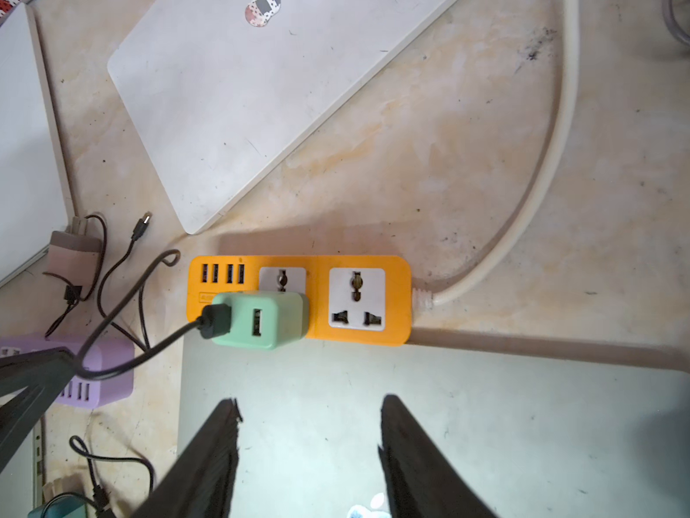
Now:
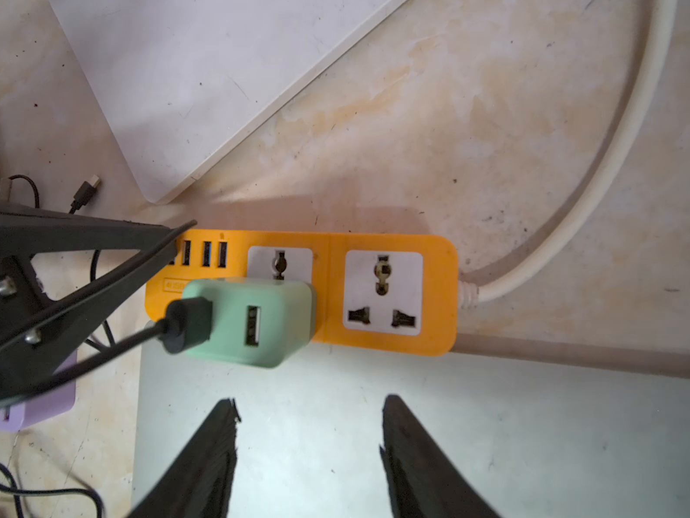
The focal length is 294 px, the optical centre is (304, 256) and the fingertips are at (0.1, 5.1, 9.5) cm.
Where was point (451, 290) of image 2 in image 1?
[405, 296]
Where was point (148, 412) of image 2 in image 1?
[188, 396]
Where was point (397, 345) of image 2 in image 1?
[368, 339]
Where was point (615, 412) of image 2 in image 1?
[543, 390]
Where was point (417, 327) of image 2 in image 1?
[382, 325]
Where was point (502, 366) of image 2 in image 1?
[453, 354]
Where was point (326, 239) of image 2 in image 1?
[315, 260]
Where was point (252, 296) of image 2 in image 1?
[257, 302]
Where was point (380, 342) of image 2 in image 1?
[356, 337]
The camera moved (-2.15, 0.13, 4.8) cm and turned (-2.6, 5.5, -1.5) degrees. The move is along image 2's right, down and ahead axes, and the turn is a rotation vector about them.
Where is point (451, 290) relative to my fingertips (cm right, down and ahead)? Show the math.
Match in image 1: (405, 296)
Lens distortion: small
Without the rotation = (405, 296) rotated by (2.6, -5.5, 1.5) degrees = (373, 284)
Shift in x = 373 - 451 = -78 px
Pixels from centre = 373 - 304 = 69 px
Depth = (focal length * move right - pixels from centre * move ahead) / shift = (294 * (-2.15) - 69 * 4.8) / (-78) = (-632.1 - 331.2) / (-78) = -963.3 / (-78) = 12.3 cm
Right of the camera = (x - centre x) * depth / focal length = (451 - 304) * 12.3 / 294 = 6.2 cm
Down from the camera = (y - centre y) * depth / focal length = (290 - 256) * 12.3 / 294 = 1.4 cm
Offset = (right, down, depth) - fingertips = (6.2, 1.4, 12.3) - (0.1, 5.1, 9.5) = (6.1, -3.7, 2.8) cm
Between the fingers? no
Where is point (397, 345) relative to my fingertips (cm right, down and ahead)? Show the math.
Match in image 1: (368, 339)
Lens distortion: small
Without the rotation = (368, 339) rotated by (2.6, -5.5, 1.5) degrees = (336, 325)
Shift in x = 336 - 397 = -61 px
Pixels from centre = 336 - 304 = 32 px
Depth = (focal length * move right - pixels from centre * move ahead) / shift = (294 * (-2.15) - 32 * 4.8) / (-61) = (-632.1 - 153.6) / (-61) = -785.7 / (-61) = 12.9 cm
Right of the camera: about 4.1 cm
Down from the camera: about 3.6 cm
Offset = (right, down, depth) - fingertips = (4.1, 3.6, 12.9) - (0.1, 5.1, 9.5) = (4.0, -1.5, 3.4) cm
Between the fingers? no
